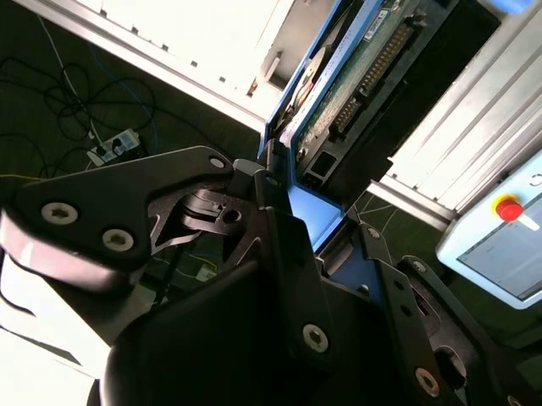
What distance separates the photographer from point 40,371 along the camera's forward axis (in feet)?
0.958

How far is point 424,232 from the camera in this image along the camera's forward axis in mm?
1548

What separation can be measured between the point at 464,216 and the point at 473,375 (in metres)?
0.454

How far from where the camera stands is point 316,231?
139 millimetres

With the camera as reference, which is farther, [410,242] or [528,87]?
[410,242]

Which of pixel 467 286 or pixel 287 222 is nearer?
pixel 287 222

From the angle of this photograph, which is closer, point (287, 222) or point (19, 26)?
point (287, 222)

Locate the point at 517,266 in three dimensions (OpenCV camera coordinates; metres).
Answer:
(0.390, 0.104, 0.523)

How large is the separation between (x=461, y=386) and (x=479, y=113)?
0.440 meters

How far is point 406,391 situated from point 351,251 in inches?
2.40

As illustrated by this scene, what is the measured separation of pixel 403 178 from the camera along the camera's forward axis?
1.603ft

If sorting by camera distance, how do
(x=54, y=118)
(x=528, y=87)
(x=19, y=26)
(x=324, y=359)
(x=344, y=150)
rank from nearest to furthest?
(x=324, y=359) → (x=344, y=150) → (x=528, y=87) → (x=19, y=26) → (x=54, y=118)

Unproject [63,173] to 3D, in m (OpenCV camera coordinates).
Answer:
(-0.888, -0.119, 1.433)

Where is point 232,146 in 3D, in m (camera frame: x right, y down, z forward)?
(-0.151, -0.220, 1.351)

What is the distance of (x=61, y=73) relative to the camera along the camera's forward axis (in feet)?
4.030

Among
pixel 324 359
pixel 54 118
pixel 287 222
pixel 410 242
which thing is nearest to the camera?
pixel 324 359

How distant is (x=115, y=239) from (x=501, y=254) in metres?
0.594

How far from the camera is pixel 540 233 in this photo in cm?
48.9

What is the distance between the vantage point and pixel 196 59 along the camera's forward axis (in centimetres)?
41.9

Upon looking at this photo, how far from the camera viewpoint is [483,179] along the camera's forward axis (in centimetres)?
48.3

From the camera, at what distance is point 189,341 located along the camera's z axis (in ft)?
0.202

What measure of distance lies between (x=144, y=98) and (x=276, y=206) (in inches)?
51.77
